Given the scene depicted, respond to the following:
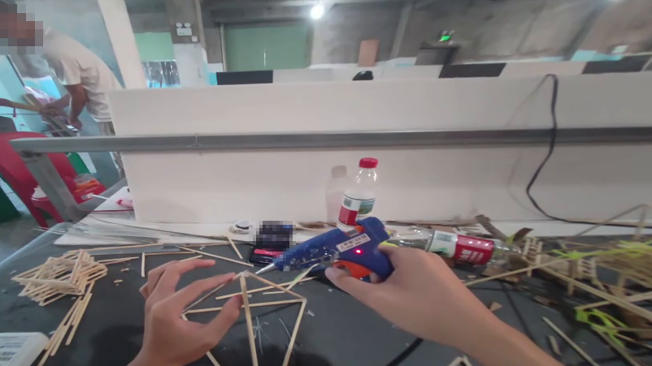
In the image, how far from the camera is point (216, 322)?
0.21m

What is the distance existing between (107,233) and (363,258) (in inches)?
23.41

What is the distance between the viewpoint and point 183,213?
22.26 inches

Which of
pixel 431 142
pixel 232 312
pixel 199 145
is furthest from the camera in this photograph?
pixel 431 142

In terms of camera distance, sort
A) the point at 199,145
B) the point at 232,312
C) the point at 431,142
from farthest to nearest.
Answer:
the point at 431,142 > the point at 199,145 > the point at 232,312

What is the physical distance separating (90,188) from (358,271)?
184.0cm

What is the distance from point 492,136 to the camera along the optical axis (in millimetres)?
720

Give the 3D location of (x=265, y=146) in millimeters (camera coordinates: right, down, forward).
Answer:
(-137, -112, 587)

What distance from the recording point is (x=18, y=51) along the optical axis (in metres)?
5.19

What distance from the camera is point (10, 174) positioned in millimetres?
1028

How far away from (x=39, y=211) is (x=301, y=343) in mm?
2040

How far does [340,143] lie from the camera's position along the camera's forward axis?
2.116 feet

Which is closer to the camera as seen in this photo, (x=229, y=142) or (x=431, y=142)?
(x=229, y=142)

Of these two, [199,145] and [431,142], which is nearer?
[199,145]

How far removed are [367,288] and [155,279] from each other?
0.22m

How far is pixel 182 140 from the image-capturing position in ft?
1.62

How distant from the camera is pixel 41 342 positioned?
8.28 inches

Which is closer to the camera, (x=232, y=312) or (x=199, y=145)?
(x=232, y=312)

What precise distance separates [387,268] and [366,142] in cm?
46.5

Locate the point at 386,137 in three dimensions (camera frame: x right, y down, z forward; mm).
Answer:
(122, -131, 662)

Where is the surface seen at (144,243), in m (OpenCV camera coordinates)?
(-0.399, 0.174, 0.467)

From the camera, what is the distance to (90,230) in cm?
47.0

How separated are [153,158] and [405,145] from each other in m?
0.57
